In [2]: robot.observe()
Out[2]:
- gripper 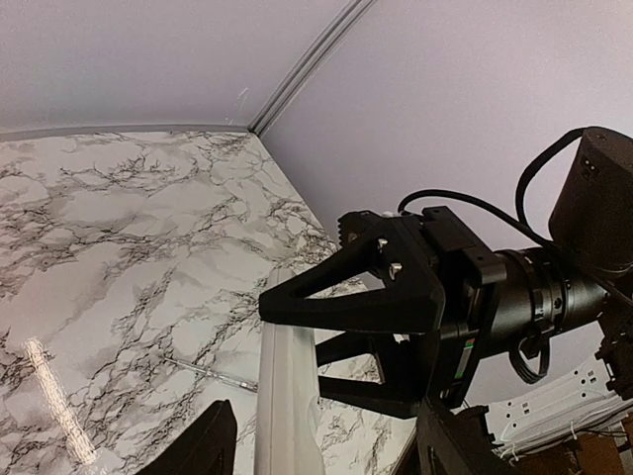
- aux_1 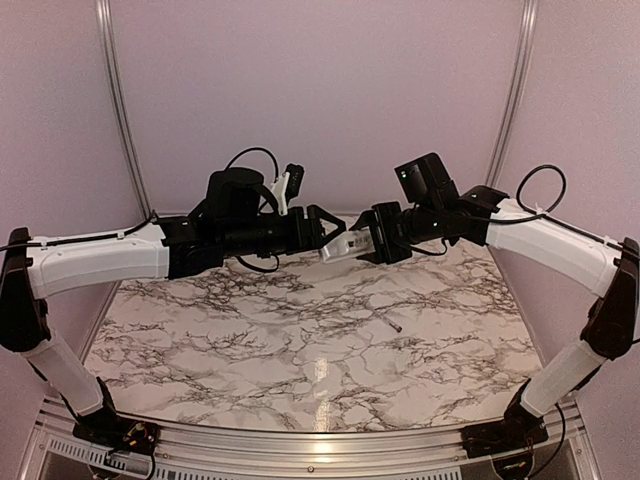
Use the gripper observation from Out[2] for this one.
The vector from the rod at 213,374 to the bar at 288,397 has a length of 12 in.
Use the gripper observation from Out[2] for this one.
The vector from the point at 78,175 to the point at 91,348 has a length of 10 in.
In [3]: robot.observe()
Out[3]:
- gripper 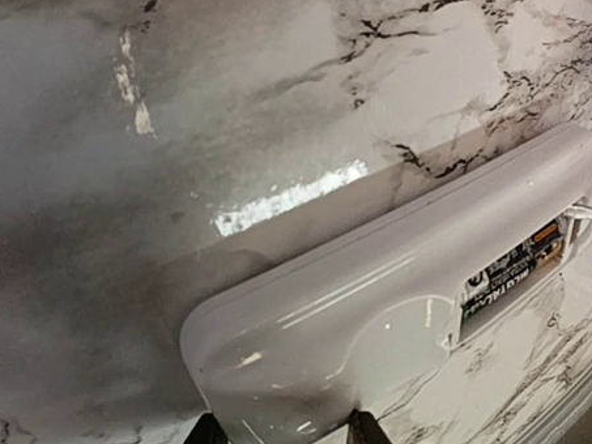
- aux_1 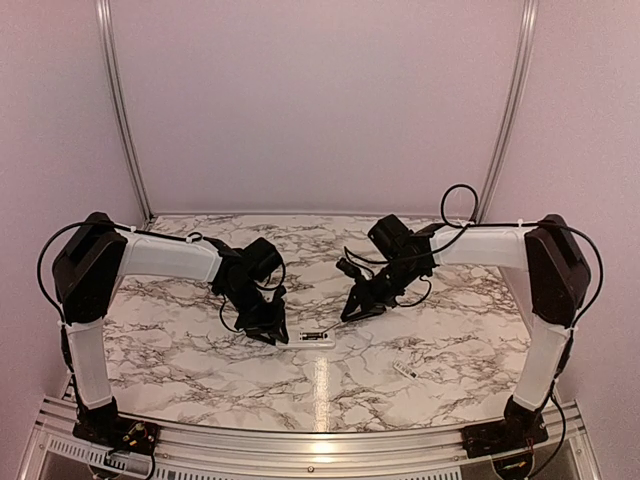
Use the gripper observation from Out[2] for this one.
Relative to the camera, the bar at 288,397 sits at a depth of 4 in.
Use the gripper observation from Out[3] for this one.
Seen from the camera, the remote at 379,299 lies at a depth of 3 in.
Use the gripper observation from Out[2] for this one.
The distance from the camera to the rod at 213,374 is 14 in.
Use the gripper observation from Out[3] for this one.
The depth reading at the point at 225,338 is 3 in.
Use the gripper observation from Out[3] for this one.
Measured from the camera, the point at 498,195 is 4 in away.
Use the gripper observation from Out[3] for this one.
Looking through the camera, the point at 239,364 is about 3 in away.
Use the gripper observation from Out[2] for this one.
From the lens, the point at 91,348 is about 11 in away.
